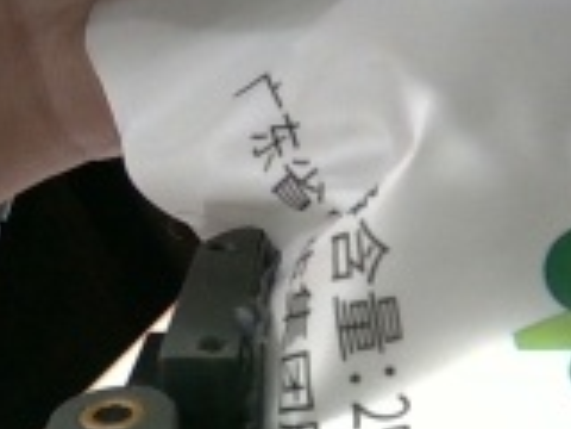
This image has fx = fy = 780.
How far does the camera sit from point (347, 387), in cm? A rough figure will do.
approximately 7 centimetres
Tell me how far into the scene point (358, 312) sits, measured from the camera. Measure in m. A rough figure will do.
approximately 0.07 metres
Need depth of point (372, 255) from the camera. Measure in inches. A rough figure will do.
approximately 3 inches
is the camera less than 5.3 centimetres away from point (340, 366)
no
